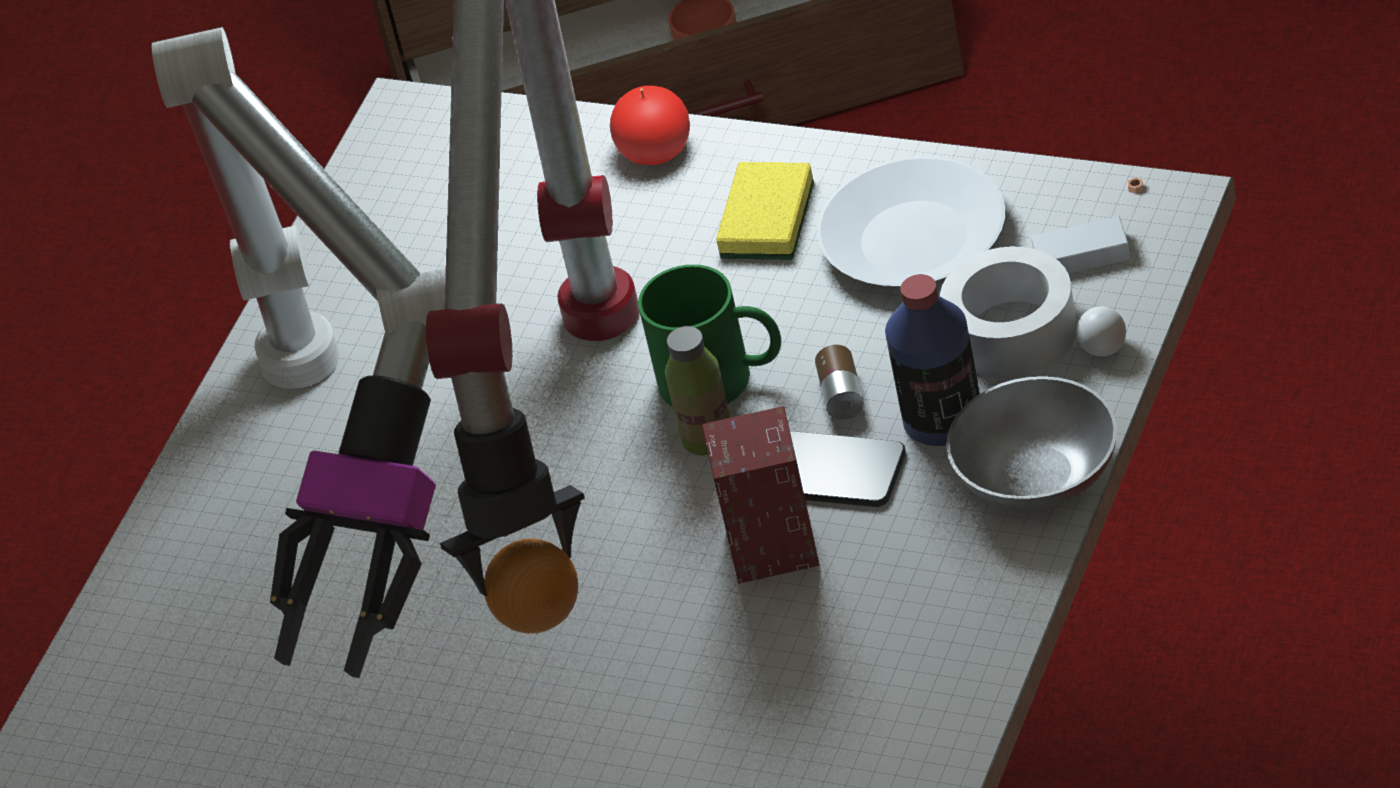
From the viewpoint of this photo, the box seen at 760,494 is 4.2 m away.
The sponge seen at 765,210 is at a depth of 4.6 m.
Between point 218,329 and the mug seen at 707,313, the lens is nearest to the mug seen at 707,313.
